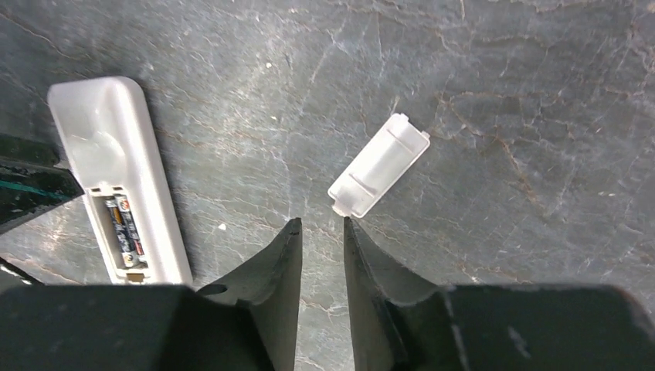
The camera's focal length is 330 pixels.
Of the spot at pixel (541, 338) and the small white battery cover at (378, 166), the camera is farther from the small white battery cover at (378, 166).
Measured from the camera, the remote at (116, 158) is 0.173 meters away.
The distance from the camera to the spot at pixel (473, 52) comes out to 0.151 meters.
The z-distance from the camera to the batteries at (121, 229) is 0.187 meters.
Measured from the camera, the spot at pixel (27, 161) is 0.187 meters away.
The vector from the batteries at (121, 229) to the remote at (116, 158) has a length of 0.042 meters.
